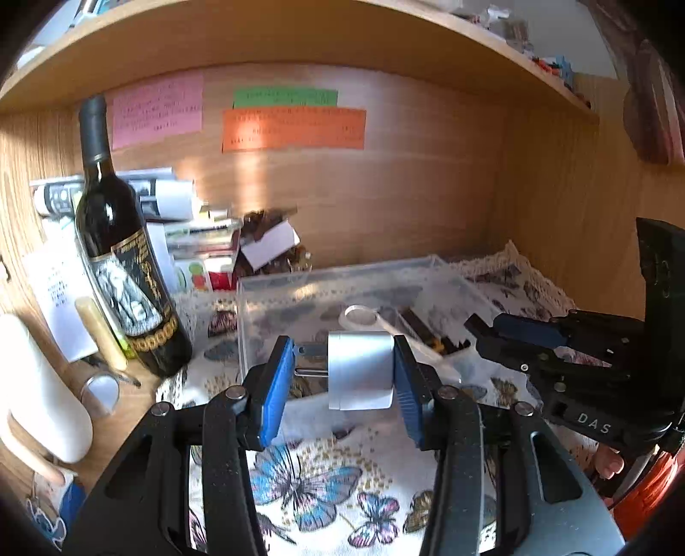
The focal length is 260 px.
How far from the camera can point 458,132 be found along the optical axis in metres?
0.387

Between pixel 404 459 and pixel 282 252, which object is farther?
pixel 282 252

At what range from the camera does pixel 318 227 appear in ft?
1.349

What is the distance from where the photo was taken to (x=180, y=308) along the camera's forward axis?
26.3cm

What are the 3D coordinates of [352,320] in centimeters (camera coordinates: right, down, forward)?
(1.0, 4.6, 27.7)

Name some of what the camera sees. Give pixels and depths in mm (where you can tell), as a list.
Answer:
- dark wine bottle [124, 265]: 163 mm
- butterfly-print tablecloth [308, 483]: 160 mm
- clear plastic storage box [266, 299]
- small white plug adapter [361, 371]: 106 mm

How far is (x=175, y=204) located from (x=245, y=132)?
0.152 metres

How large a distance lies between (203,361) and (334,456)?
0.547 feet

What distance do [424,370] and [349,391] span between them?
34 mm

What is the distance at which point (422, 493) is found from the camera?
0.499ft

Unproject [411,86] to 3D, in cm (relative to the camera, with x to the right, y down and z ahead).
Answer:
(10.6, -29.9, 32.4)

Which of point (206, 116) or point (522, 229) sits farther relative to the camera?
point (522, 229)

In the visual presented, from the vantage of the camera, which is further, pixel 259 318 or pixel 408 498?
pixel 259 318

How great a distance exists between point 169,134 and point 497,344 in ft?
1.389

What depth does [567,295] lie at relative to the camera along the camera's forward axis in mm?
338

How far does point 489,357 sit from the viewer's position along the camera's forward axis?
0.145 m

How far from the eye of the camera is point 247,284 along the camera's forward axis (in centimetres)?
27.3

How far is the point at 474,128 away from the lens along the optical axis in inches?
15.26
